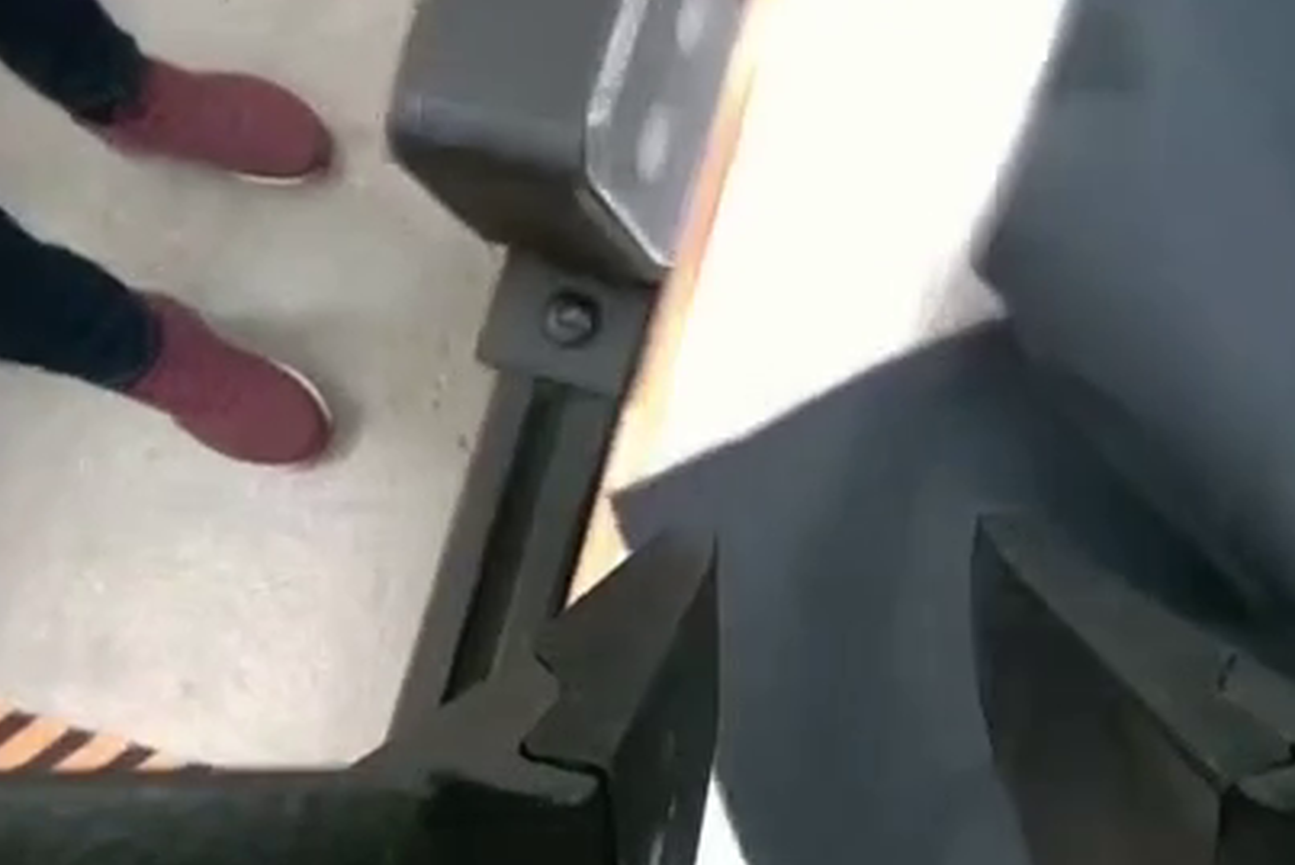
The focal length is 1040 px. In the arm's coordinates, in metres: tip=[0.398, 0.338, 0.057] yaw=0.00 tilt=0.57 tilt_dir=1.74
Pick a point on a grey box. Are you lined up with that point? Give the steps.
Grey box: pixel (580, 46)
Spot straight below the gripper: (846, 576)
Offset right in the picture ≈ -0.029 m
Offset up in the picture ≈ 0.058 m
Picture right, in the arm's axes = (cos(yaw), sin(yaw)) = (cos(0.00), sin(0.00)) = (1.000, 0.000)
Picture up, in the arm's axes = (-sin(yaw), cos(yaw)) = (0.000, 1.000)
Move = offset right × picture right + offset up × picture up = -0.029 × (1.000, 0.000) + 0.058 × (0.000, 1.000) = (-0.029, 0.058) m
New position = tip + move = (0.398, 0.338) + (-0.029, 0.058) = (0.369, 0.396) m
Length of the move = √((-0.029)² + 0.058²) = 0.065 m
Lined up (within 0.02 m)? 0.065 ≥ 0.02, so no
